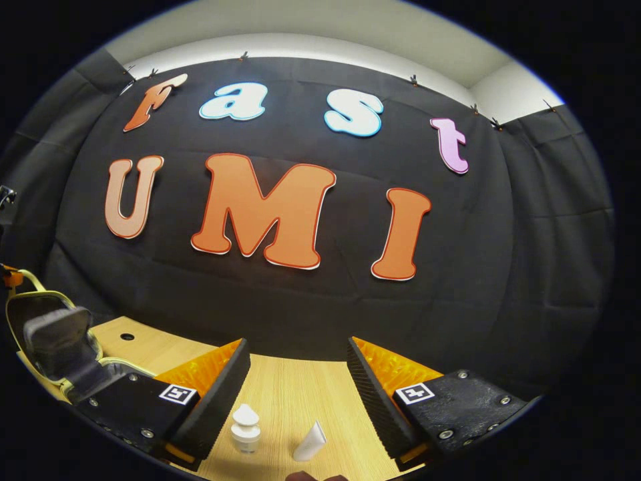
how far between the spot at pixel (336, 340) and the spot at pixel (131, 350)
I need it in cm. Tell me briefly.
Roughly 69.7 centimeters in a straight line.
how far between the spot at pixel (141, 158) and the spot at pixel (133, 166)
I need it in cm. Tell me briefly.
It's about 4.3 centimeters.
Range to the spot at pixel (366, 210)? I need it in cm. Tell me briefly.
Its depth is about 59.5 centimeters.
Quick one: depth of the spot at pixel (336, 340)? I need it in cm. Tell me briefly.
It's roughly 62.7 centimeters from the lens.
